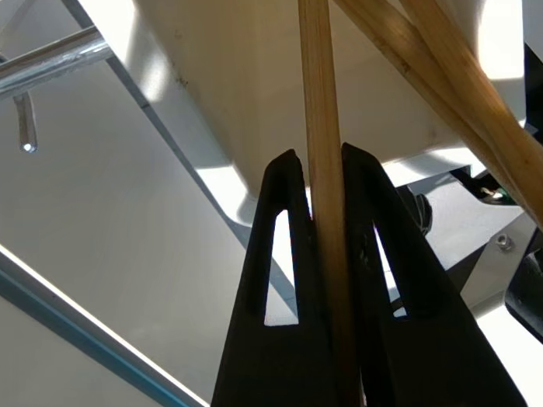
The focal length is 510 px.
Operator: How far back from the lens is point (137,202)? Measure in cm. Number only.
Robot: 61.7
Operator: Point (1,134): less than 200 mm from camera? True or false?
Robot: false
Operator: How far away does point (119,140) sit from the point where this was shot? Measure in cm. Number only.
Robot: 63.4
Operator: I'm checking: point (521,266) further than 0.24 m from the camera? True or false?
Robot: true
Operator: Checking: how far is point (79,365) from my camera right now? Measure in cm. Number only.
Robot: 43.6
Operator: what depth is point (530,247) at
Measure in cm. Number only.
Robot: 33.0
